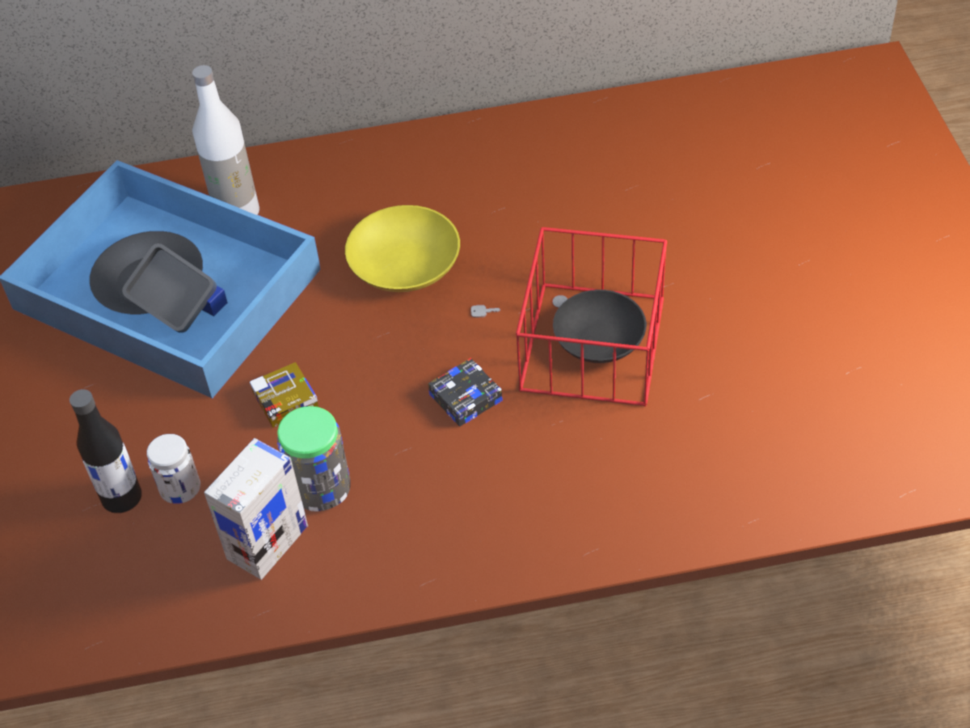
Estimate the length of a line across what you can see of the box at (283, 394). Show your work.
True size ≈ 7.9 cm
Edge pixels: (260, 405), (308, 383)
Size in the image = sqrt((308 - 260)^2 + (405 - 383)^2) = 53 px
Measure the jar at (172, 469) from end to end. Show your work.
True size ≈ 10.5 cm
Edge pixels: (161, 435), (184, 502)
Size in the image = sqrt((184 - 161)^2 + (502 - 435)^2) = 71 px
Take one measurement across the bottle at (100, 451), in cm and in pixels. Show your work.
True size ≈ 5.8 cm
Edge pixels: (83, 459), (122, 442)
Size in the image = sqrt((122 - 83)^2 + (459 - 442)^2) = 43 px
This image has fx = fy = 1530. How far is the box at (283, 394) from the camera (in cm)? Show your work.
Depth = focal length * true size / size in the image = 1530 * 7.9 / 53 = 228.1 cm
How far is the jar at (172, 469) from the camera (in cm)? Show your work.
Depth = focal length * true size / size in the image = 1530 * 10.5 / 71 = 226.3 cm
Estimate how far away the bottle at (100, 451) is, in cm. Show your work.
Depth = focal length * true size / size in the image = 1530 * 5.8 / 43 = 206.4 cm
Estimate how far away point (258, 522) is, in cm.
204.5
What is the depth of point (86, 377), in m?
2.371
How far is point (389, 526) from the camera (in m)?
2.165
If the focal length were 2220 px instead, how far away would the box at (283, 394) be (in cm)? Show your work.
Depth = focal length * true size / size in the image = 2220 * 7.9 / 53 = 330.9 cm
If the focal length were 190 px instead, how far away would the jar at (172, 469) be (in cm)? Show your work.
Depth = focal length * true size / size in the image = 190 * 10.5 / 71 = 28.1 cm
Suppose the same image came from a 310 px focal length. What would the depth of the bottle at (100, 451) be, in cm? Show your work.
Depth = focal length * true size / size in the image = 310 * 5.8 / 43 = 41.8 cm
